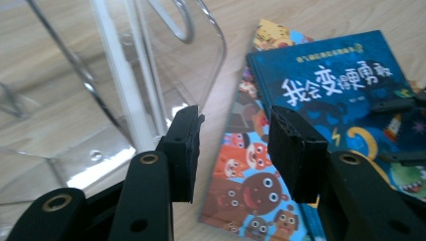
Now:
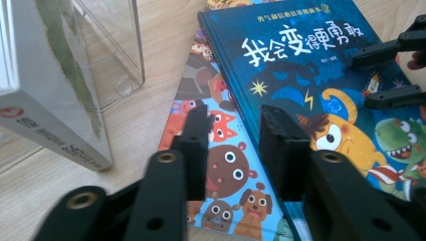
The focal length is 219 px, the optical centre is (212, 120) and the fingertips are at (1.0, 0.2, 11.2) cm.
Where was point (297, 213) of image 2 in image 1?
[319, 232]
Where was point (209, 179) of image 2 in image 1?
[250, 199]
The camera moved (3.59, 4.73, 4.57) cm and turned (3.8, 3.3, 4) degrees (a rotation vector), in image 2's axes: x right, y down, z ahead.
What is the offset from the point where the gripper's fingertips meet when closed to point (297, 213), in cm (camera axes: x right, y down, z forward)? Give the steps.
Match in image 1: (319, 232)
Lens distortion: small
Without the rotation = (319, 232) rotated by (-3.8, -3.3, -4) degrees = (315, 240)
Parallax in y = 240 - 213 = 27 px
Pixels from centre = 240 - 120 = 120 px
Depth = (focal length × move down - pixels from centre × move ahead) / parallax = (219 × 4.73 - 120 × 4.57) / 27 = (1035.87 - 548.4) / 27 = 487.47 / 27 = 18.1 cm
Right of the camera = (x - centre x) × depth / focal length = (297 - 212) × 18.1 / 219 = 7.0 cm
Down from the camera = (y - centre y) × depth / focal length = (213 - 120) × 18.1 / 219 = 7.7 cm
From the fingertips = (right, down, depth) - fingertips = (7.0, 7.7, 18.1) - (1.0, 0.2, 11.2) = (6.0, 7.5, 6.9) cm
Between the fingers? no
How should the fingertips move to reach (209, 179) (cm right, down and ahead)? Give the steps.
Match in image 1: (250, 199)
Lens distortion: small
Without the rotation = (250, 199) rotated by (-3.8, -3.3, -4) degrees = (244, 213)
Parallax in x = 244 - 209 = 35 px
Pixels from centre = 244 - 212 = 32 px
Depth = (focal length × move right - pixels from centre × move ahead) / parallax = (219 × 3.59 - 32 × 4.57) / 35 = (786.21 - 146.24) / 35 = 639.97 / 35 = 18.3 cm
Right of the camera = (x - centre x) × depth / focal length = (209 - 212) × 18.3 / 219 = -0.3 cm
Down from the camera = (y - centre y) × depth / focal length = (179 - 120) × 18.3 / 219 = 4.9 cm
From the fingertips = (right, down, depth) - fingertips = (-0.3, 4.9, 18.3) - (1.0, 0.2, 11.2) = (-1.3, 4.7, 7.1) cm
Between the fingers? no
